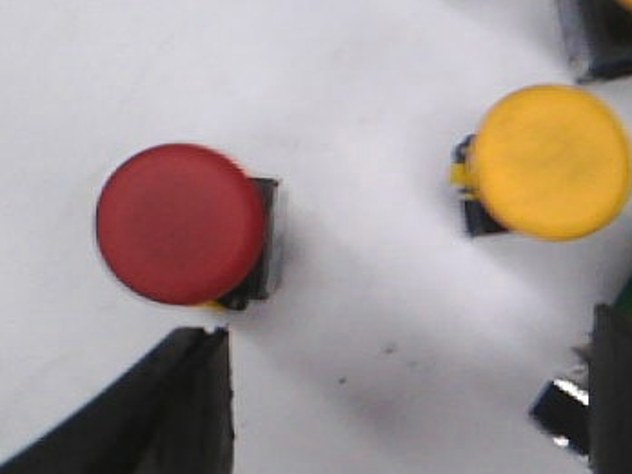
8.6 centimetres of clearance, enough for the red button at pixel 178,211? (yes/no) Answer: yes
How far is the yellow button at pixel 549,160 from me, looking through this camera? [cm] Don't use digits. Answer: twenty-one centimetres
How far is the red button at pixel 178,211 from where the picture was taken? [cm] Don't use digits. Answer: twenty centimetres
